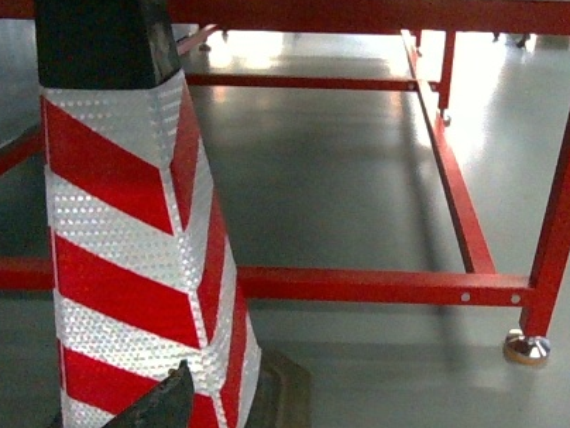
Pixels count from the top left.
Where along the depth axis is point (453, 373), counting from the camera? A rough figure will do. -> 0.87 metres
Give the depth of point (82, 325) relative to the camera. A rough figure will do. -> 0.59 metres
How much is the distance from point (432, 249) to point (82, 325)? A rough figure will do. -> 0.80 metres
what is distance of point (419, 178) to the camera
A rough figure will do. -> 1.56 metres
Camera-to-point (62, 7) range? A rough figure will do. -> 0.50 metres
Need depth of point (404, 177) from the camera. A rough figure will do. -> 1.57 metres
